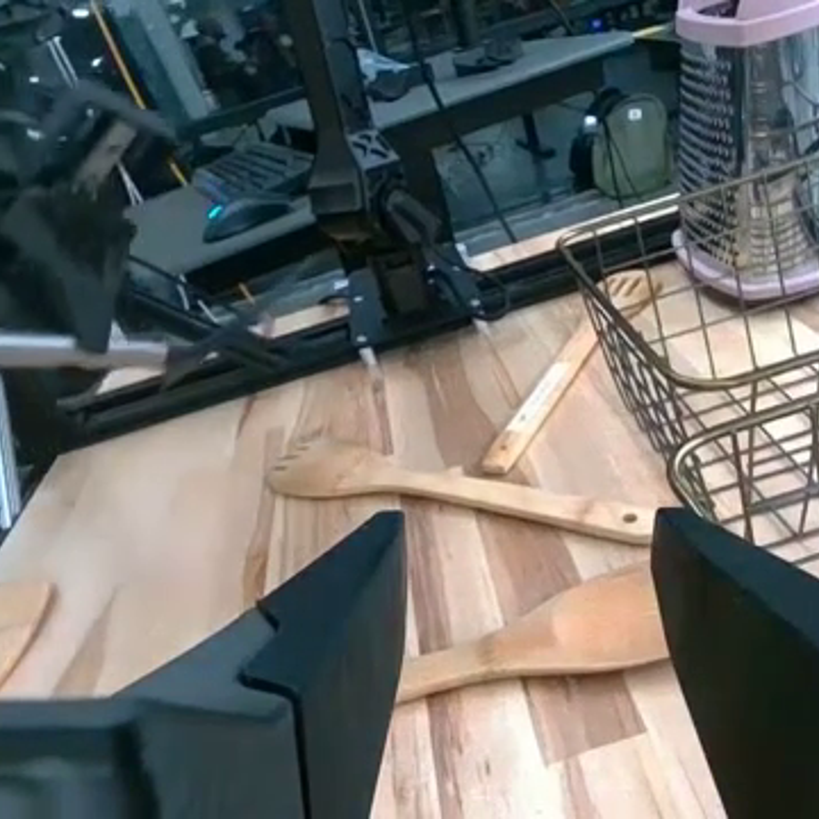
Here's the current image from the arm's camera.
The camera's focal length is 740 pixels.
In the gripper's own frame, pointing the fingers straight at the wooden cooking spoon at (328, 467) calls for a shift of 114 mm left and 168 mm down.
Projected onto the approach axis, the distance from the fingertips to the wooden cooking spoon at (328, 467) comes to 386 mm.
